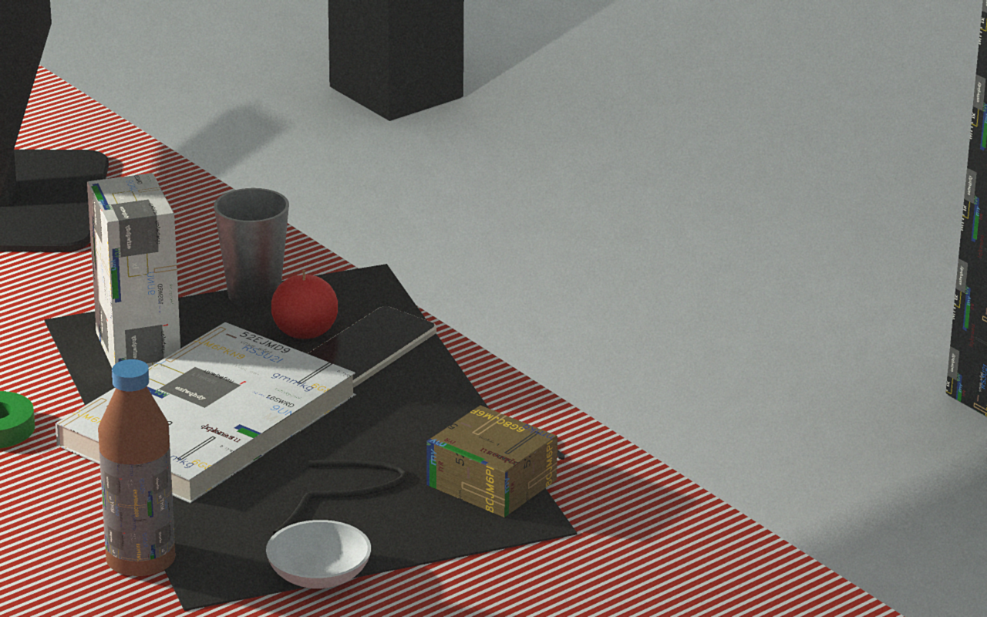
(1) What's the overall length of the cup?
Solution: Around 0.12 m
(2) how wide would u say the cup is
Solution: Around 0.06 m
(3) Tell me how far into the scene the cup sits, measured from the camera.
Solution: Around 2.93 m
